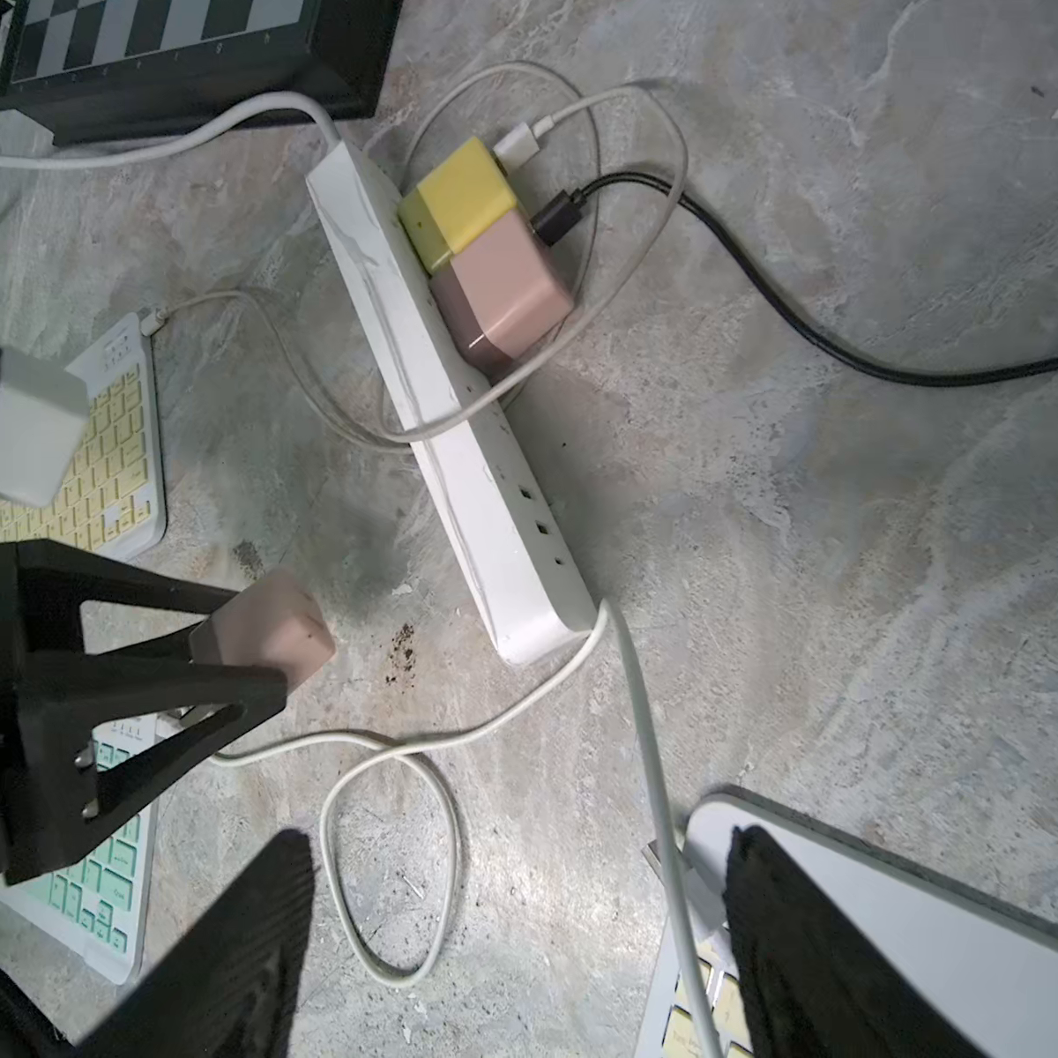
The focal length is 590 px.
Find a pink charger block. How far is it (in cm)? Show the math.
Pixel: (501, 295)
Opposite edges: (452, 337), (548, 254)
Size in pixels = sqrt((548 - 452)^2 + (337 - 254)^2) = 127 px
True size ≈ 4.6 cm
Depth = focal length * true size / size in pixels = 590 * 4.6 / 127 = 21.4 cm
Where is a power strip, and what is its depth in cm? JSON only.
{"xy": [495, 512], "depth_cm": 19.7}
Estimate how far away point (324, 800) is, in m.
0.274
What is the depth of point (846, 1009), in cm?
6.2
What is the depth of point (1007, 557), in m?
0.168
